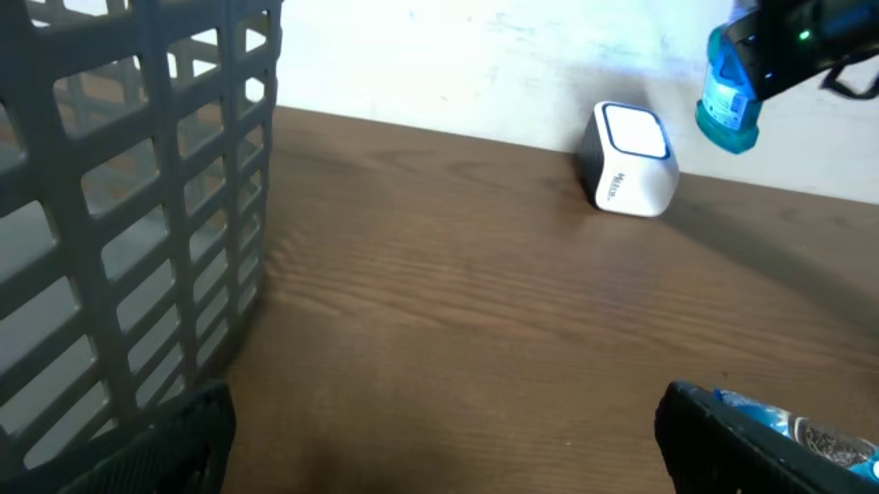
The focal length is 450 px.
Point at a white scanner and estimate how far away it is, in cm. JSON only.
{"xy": [631, 159], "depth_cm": 46.7}
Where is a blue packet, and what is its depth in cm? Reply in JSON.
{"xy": [727, 93], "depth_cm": 37.2}
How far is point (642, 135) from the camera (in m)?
0.498
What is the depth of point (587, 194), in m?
0.523
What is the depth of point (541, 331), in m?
0.335
